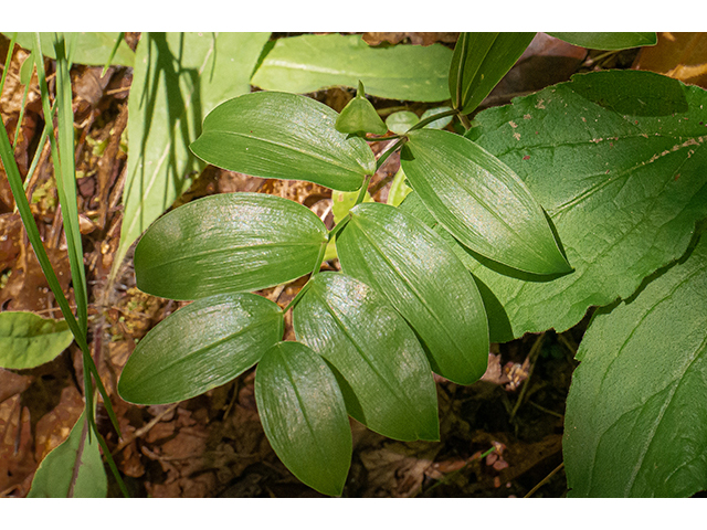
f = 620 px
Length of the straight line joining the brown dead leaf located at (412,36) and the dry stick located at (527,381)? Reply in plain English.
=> ~15 centimetres
